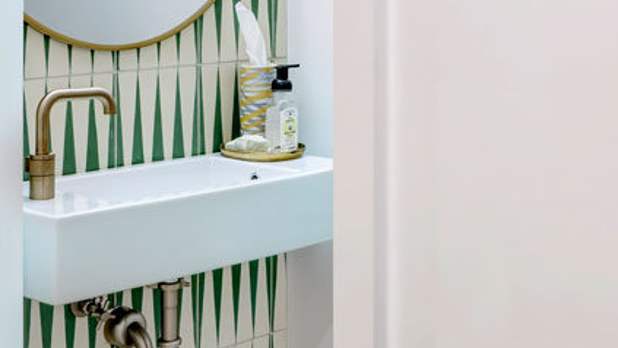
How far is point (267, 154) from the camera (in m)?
2.637
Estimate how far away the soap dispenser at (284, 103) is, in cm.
266.6
